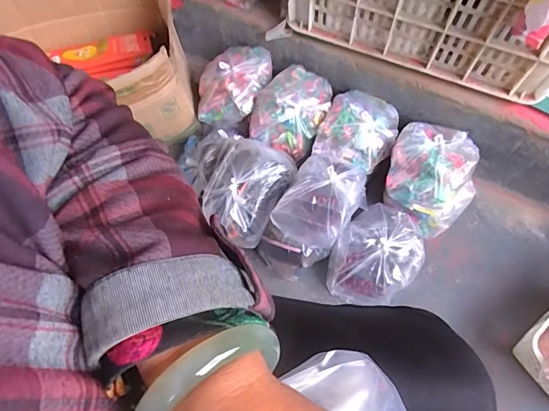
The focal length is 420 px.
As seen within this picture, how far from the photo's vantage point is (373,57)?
30.75 inches

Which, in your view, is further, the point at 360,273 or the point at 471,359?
the point at 360,273

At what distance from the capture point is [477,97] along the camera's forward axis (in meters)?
0.75

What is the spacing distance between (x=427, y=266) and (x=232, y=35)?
0.63 metres

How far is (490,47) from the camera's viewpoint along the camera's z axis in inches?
26.27

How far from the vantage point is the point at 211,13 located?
871 millimetres

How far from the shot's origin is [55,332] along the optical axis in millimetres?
179

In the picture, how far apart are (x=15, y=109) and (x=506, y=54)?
712mm

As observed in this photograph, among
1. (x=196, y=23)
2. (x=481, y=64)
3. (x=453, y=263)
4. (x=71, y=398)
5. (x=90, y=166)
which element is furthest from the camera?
(x=196, y=23)

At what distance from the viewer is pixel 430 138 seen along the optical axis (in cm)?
72.5

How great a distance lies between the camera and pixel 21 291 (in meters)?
0.17

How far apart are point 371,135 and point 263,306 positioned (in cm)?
60.8

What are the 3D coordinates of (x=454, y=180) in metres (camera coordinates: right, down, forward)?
(0.300, -0.042, 0.699)

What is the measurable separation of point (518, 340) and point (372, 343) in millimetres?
535

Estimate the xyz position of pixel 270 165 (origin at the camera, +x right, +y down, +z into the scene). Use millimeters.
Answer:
(-7, -69, 725)

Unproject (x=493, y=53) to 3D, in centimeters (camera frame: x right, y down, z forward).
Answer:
(35.6, -24.8, 68.1)

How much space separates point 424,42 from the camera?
0.72 m

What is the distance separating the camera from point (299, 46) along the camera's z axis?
0.83 meters

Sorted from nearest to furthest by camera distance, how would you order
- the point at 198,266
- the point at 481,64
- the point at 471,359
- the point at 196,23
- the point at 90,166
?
the point at 198,266, the point at 90,166, the point at 471,359, the point at 481,64, the point at 196,23

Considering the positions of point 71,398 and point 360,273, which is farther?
point 360,273

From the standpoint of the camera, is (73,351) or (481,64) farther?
(481,64)

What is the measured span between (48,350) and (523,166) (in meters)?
0.85

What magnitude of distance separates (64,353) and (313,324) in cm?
22.9
